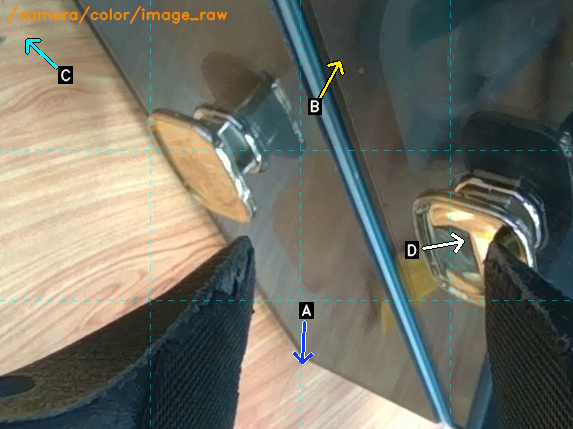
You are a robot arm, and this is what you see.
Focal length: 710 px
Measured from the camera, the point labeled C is nineteen centimetres away.
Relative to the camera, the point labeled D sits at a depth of sixteen centimetres.
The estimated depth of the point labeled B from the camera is fifteen centimetres.
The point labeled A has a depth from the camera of thirty-six centimetres.
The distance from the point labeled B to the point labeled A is twenty-three centimetres.
